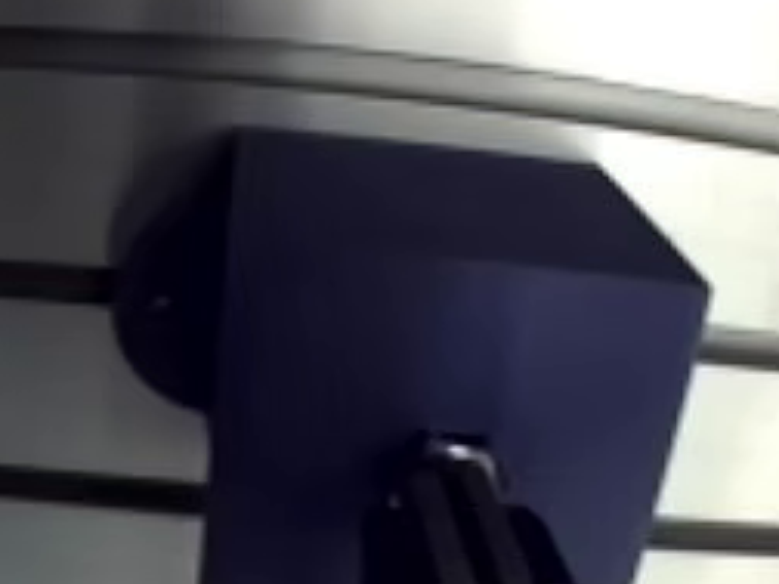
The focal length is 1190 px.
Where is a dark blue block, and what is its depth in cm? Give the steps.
Pixel: (459, 298)
Edge pixels: (216, 388), (682, 399)
Span in pixels = √((682 − 216)² + (399 − 388)²) = 466 px
Real span ≈ 7.3 cm
Distance from the camera = focal length × real span ÷ span in pixels = 1190 × 7.3 ÷ 466 = 18.6 cm
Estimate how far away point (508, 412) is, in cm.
17.9
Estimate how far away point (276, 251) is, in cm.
16.9
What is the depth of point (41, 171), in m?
0.236
